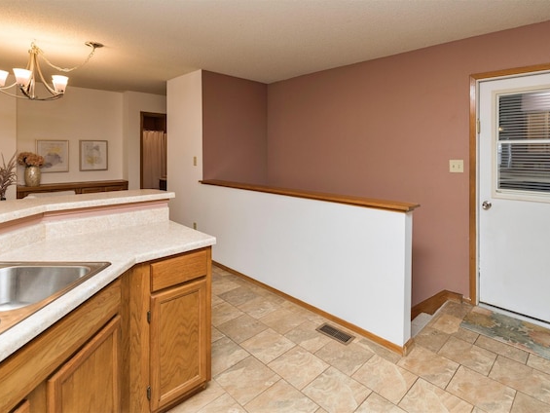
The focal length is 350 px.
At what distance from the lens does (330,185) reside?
4.01m

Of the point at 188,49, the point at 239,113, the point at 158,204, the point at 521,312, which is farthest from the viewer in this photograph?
the point at 239,113

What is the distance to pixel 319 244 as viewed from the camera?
272 cm

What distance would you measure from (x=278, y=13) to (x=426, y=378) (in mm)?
2482

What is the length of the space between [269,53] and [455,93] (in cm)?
168

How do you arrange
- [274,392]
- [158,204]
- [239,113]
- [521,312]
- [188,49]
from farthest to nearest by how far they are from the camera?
1. [239,113]
2. [188,49]
3. [521,312]
4. [158,204]
5. [274,392]

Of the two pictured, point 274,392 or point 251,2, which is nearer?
point 274,392

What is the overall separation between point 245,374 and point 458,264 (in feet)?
6.66

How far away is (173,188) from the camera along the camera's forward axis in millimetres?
4618

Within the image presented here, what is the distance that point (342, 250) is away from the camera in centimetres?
255

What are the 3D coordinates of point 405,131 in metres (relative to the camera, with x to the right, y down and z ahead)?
(1.22, -0.69, 3.27)

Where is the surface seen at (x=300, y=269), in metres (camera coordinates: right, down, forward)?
(0.21, 0.52, 2.93)

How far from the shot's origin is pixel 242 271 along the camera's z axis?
3.59m

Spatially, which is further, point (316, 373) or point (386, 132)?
point (386, 132)

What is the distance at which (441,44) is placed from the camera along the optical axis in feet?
9.77

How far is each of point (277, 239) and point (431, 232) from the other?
139cm

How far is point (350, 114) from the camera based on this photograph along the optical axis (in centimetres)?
373

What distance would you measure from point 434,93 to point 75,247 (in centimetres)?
294

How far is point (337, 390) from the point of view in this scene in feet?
6.27

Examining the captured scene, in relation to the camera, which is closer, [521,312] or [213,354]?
[213,354]

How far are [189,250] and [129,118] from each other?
433 centimetres

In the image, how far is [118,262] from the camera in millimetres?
1447

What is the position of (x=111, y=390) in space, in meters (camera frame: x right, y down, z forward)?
(-0.63, 0.71, 1.39)
